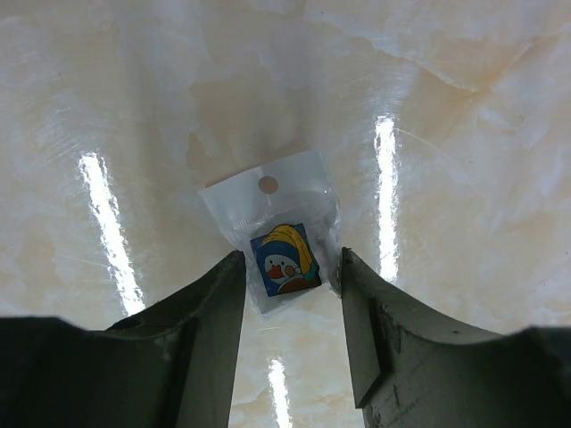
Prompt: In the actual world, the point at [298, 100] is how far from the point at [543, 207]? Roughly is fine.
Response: 5 inches

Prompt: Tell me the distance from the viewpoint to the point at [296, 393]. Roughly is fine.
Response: 7 inches

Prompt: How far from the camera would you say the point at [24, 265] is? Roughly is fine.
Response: 6 inches

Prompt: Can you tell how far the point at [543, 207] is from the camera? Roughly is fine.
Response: 6 inches

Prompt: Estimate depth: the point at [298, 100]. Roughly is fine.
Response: 5 inches

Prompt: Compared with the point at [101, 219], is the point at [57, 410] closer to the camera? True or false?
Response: True

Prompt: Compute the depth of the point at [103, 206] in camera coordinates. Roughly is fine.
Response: 5 inches

